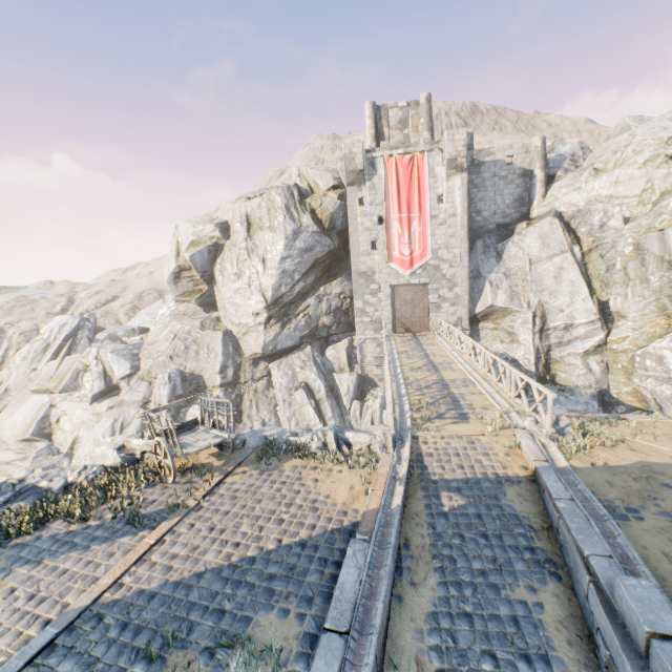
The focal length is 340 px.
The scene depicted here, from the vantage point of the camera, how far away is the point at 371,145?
1003 inches

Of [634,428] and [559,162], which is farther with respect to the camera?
[559,162]

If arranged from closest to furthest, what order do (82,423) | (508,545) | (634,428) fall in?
(508,545) < (634,428) < (82,423)

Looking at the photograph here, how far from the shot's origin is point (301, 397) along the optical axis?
1058 inches

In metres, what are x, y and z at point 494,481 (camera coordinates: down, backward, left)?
(3.50, -8.09, -3.80)

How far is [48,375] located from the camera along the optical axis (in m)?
30.9

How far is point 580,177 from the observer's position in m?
25.2

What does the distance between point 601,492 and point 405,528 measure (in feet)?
13.5

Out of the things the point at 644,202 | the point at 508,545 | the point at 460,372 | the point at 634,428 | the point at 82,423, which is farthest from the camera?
the point at 82,423

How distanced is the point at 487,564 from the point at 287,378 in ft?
75.2

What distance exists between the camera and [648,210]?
2194 cm

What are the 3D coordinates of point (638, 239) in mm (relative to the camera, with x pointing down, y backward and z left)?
(-6206, -21703, -19567)

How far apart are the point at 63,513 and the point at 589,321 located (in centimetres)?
2790

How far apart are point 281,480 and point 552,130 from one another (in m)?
103

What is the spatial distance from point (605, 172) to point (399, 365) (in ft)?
72.2

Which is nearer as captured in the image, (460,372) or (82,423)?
(460,372)

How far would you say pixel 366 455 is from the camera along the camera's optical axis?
918 centimetres

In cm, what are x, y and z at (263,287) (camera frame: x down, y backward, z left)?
(-406, -2797, 607)

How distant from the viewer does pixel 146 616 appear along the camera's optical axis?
16.6 ft

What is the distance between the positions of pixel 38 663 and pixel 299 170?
108 ft

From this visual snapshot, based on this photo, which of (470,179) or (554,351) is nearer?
(554,351)

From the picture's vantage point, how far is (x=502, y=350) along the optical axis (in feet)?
84.2

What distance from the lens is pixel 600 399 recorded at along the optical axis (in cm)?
2097
